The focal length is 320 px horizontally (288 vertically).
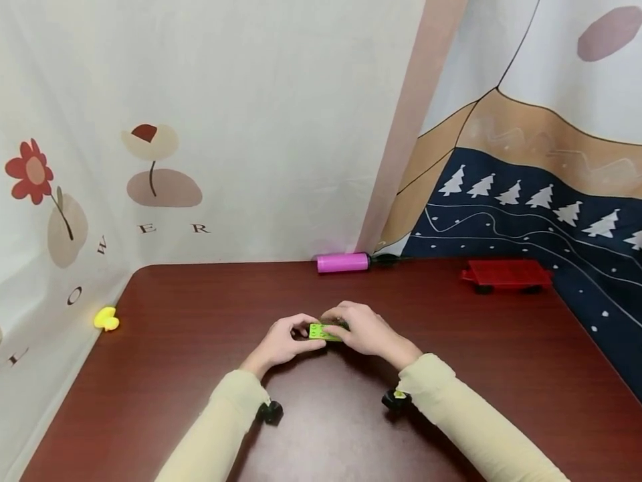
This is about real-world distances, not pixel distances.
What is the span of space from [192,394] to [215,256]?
342 mm

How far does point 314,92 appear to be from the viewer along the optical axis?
1.577 feet

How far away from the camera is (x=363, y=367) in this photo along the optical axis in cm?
60.3

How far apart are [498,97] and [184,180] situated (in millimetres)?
555

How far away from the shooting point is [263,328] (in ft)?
2.155

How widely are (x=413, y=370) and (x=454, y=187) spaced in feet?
1.306

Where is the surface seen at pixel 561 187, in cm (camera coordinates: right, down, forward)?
(44.4, -10.9, 61.7)

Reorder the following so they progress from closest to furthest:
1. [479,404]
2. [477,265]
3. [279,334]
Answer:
1. [479,404]
2. [279,334]
3. [477,265]

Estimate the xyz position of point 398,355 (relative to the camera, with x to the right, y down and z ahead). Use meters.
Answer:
(0.118, 0.196, 0.496)

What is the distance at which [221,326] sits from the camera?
66.1cm

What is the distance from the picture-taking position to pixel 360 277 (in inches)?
30.28

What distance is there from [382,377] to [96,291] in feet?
1.933

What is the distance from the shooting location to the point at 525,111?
1.706 ft

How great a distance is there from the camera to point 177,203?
0.638 m

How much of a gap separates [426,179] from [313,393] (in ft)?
1.604

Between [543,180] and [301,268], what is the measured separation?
1.773 ft

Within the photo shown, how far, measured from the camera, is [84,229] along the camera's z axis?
56.4 cm

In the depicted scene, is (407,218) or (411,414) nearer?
(411,414)

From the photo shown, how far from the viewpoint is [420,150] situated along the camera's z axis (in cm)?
57.7

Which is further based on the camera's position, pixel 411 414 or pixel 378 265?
pixel 378 265

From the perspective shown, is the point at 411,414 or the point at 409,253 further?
the point at 409,253

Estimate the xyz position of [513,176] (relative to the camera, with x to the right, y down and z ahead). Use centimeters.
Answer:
(36.3, -13.6, 62.3)

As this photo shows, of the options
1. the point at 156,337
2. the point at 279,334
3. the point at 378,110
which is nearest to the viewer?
the point at 378,110
